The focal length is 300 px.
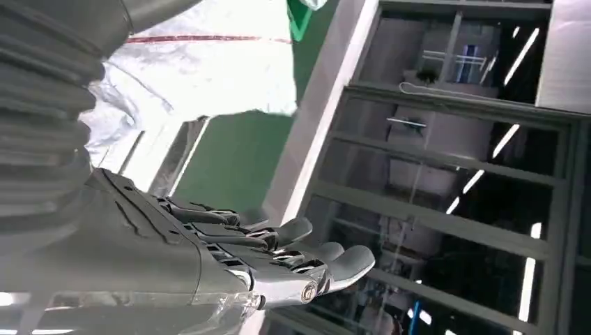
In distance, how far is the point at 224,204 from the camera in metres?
0.63
